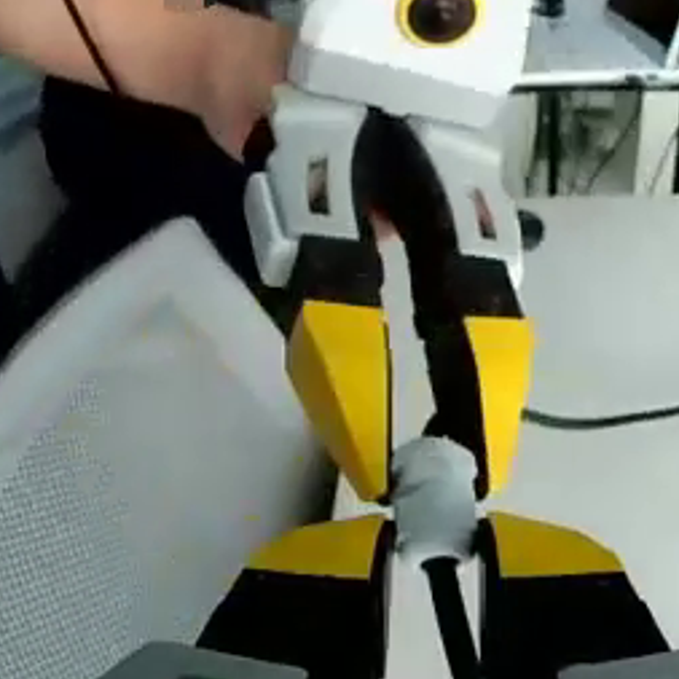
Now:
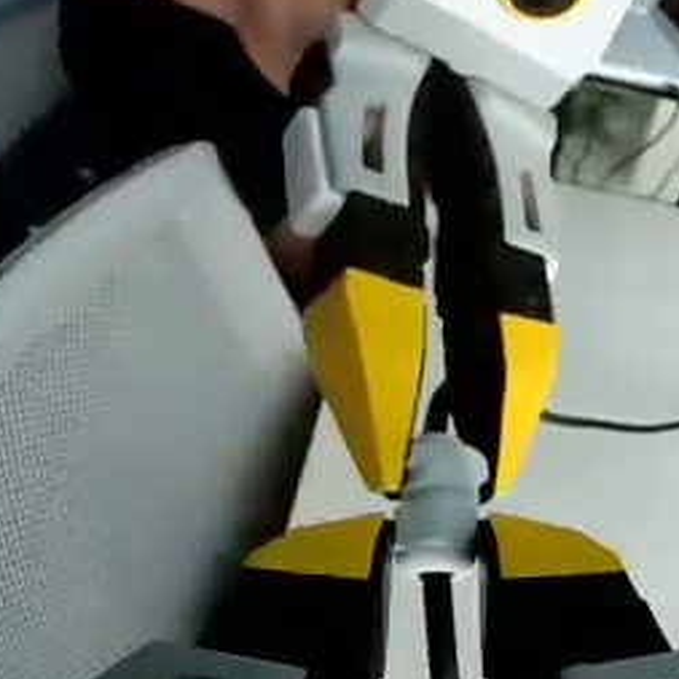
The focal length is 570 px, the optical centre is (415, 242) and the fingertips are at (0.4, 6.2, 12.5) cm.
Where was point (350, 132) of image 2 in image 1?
[296, 185]
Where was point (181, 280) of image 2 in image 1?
[184, 348]
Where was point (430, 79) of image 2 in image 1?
[370, 125]
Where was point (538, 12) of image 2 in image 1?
[443, 38]
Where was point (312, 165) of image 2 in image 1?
[266, 219]
